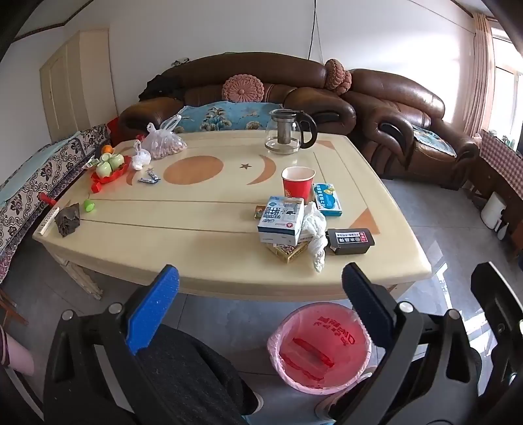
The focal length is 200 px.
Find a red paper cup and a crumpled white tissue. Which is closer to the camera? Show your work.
Red paper cup: pixel (298, 183), depth ≈ 42.6 cm
Crumpled white tissue: pixel (315, 234), depth ≈ 35.0 cm
Compare the depths: 35.0 < 42.6
Closer: crumpled white tissue
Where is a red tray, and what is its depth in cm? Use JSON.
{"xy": [112, 177], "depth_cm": 59.1}
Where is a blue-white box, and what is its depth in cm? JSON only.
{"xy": [280, 220], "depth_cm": 32.7}
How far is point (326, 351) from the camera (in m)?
0.55
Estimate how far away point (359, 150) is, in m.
1.38
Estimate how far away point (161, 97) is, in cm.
144.1
